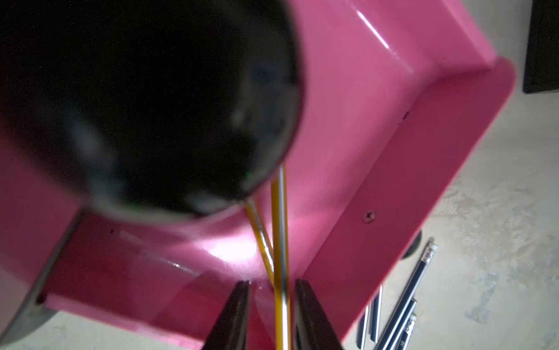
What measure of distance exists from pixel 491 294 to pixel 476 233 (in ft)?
0.24

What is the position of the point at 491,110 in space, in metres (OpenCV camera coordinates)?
(0.091, -0.026, 0.092)

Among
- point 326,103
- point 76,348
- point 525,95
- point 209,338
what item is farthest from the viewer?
point 525,95

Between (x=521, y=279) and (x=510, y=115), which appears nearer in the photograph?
(x=510, y=115)

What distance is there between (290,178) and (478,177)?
198 millimetres

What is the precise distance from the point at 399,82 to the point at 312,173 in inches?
3.01

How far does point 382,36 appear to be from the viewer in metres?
0.12

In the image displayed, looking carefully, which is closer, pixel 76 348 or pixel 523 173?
pixel 76 348

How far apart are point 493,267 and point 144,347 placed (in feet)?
1.16

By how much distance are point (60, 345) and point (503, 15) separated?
461 mm

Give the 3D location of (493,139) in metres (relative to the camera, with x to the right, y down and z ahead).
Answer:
(0.202, -0.032, 0.204)

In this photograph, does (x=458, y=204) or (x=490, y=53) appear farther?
(x=458, y=204)

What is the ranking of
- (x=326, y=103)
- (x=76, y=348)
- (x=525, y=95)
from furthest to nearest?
1. (x=525, y=95)
2. (x=76, y=348)
3. (x=326, y=103)

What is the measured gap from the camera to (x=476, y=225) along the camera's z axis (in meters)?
0.22

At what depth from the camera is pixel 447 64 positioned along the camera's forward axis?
0.12 m

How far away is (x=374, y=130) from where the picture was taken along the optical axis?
5.47 inches

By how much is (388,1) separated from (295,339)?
152 mm

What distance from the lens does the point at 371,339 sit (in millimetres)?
224

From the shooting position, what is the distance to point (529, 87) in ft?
0.64

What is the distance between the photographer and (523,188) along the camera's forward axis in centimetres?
21.9

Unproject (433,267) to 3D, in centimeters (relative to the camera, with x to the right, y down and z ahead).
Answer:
(15.6, 8.7, 21.9)

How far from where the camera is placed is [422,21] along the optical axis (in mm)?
101

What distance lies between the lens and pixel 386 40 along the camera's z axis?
0.409 ft
